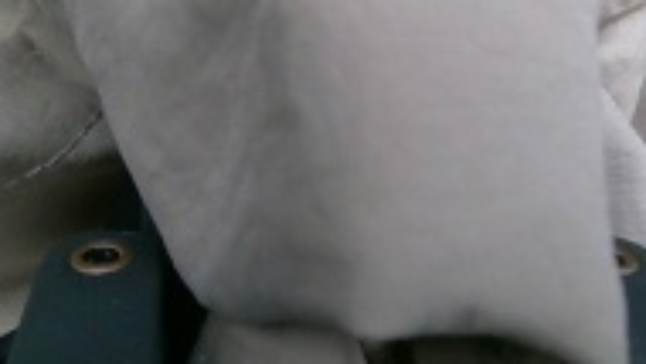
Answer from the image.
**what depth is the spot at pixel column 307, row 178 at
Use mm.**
66 millimetres.

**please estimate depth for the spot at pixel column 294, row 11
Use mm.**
65 millimetres.

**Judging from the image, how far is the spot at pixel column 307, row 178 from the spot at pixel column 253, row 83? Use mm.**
10 millimetres.

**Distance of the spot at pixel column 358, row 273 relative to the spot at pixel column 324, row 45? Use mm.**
20 millimetres.

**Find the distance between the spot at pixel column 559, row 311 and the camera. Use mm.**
65 millimetres.

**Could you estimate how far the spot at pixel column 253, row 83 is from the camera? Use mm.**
68 millimetres.

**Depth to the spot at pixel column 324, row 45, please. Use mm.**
65 millimetres.

